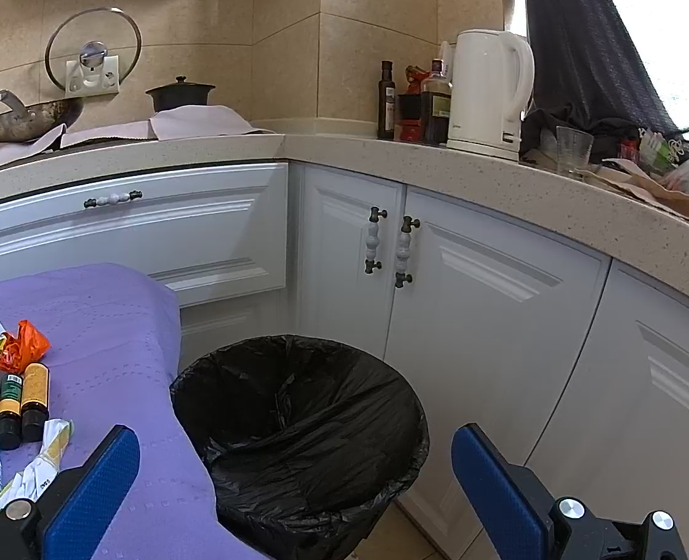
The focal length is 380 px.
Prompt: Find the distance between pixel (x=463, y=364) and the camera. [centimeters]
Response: Somewhere near 54.4 centimeters.

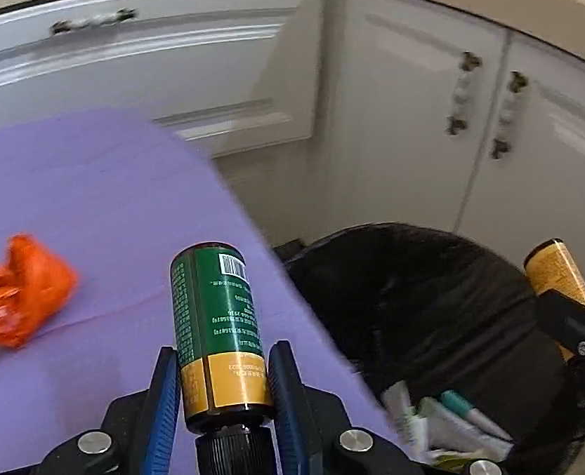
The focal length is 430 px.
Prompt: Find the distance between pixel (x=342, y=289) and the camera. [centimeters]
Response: Somewhere near 40.0 centimeters.

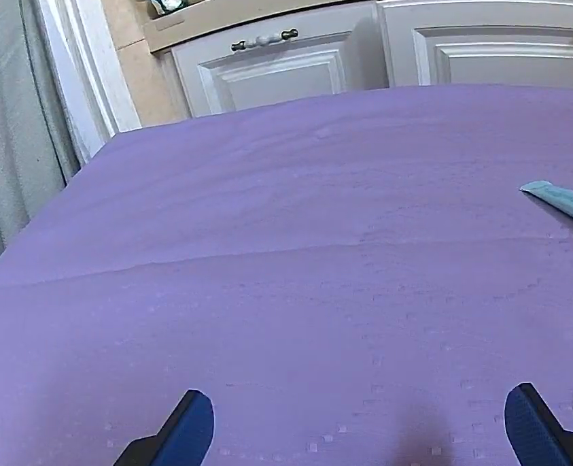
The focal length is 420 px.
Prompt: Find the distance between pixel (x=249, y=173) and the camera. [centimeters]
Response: Somewhere near 34.9 centimeters.

